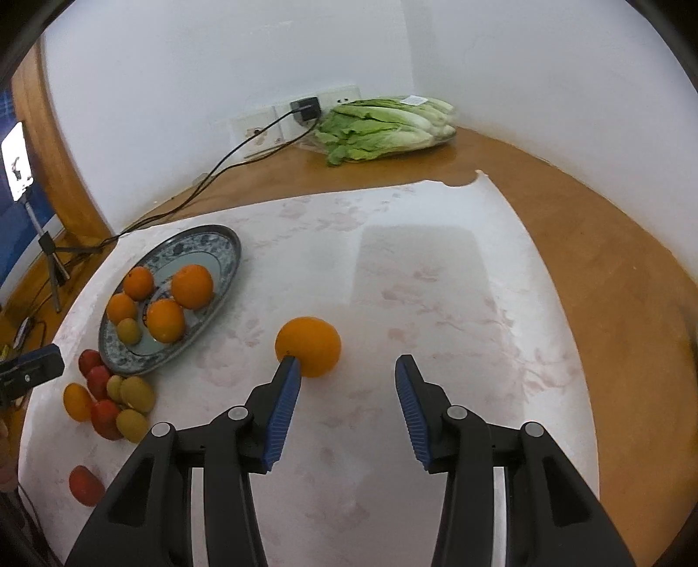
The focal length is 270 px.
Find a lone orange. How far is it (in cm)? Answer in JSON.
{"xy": [311, 345], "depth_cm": 13.0}
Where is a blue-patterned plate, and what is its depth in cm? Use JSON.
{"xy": [218, 244], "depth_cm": 24.1}
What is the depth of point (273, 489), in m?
0.11
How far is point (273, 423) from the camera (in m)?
0.08
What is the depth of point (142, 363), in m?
0.16
